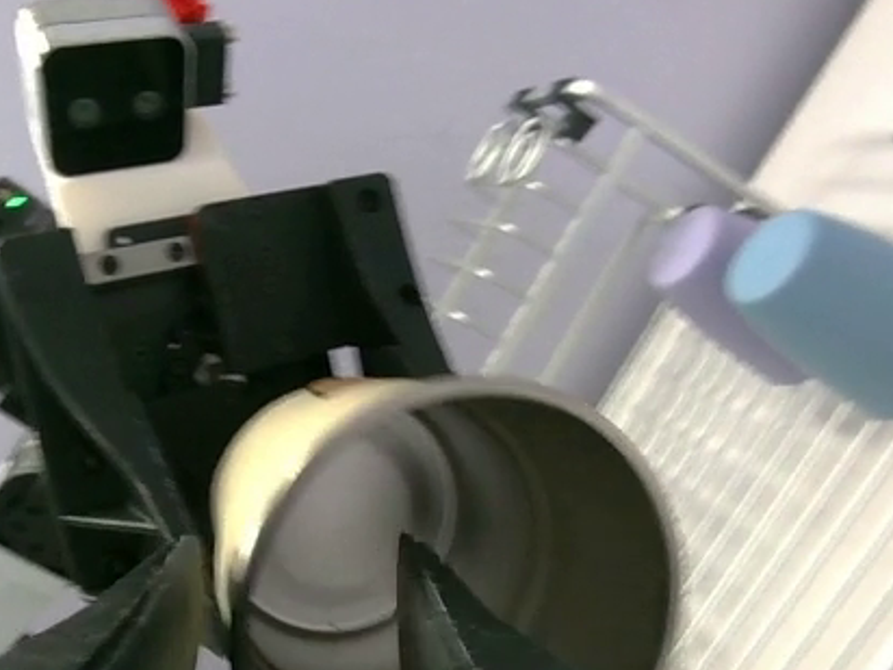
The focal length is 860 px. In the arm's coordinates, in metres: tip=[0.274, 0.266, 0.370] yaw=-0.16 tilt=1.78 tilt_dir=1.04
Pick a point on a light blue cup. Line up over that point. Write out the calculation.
Light blue cup: pixel (885, 326)
Going straight down, the gripper lands at: (296, 555)
Error right in the picture ≈ 0.100 m
Error up in the picture ≈ 0.257 m
Picture right, in the arm's axes = (cos(yaw), sin(yaw)) = (cos(-0.16), sin(-0.16)) = (0.987, -0.159)
Picture up, in the arm's axes = (-sin(yaw), cos(yaw)) = (0.159, 0.987)
Move = error right × picture right + error up × picture up = 0.100 × (0.987, -0.159) + 0.257 × (0.159, 0.987) = (0.140, 0.238) m
Goal = tip + move = (0.274, 0.266) + (0.140, 0.238) = (0.414, 0.504) m
Distance to move = √(0.140² + 0.238²) = 0.276 m
Lined up before moving (within 0.02 m)? 0.276 ≥ 0.02, so no
